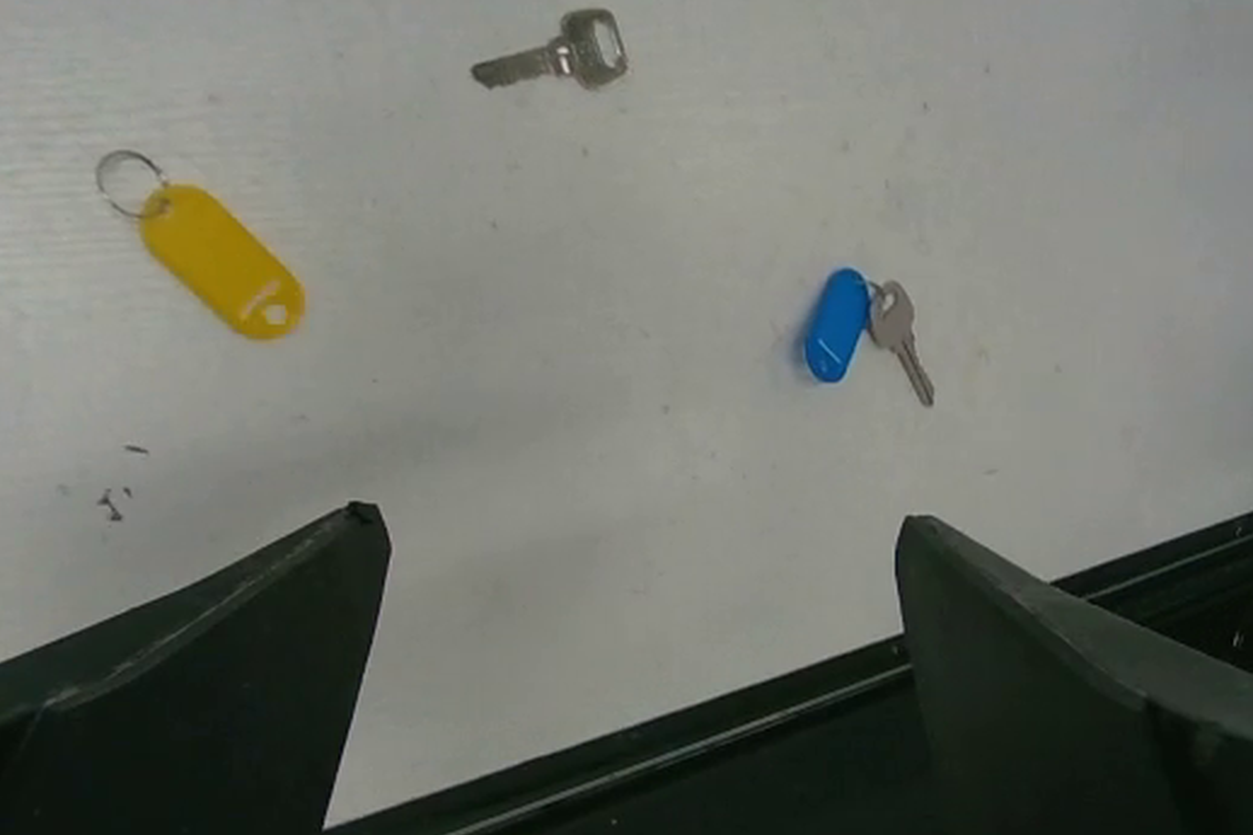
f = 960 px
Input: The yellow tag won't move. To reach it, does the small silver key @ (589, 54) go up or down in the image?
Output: Down
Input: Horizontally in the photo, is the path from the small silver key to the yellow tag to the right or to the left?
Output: Left
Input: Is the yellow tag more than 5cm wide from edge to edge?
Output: No
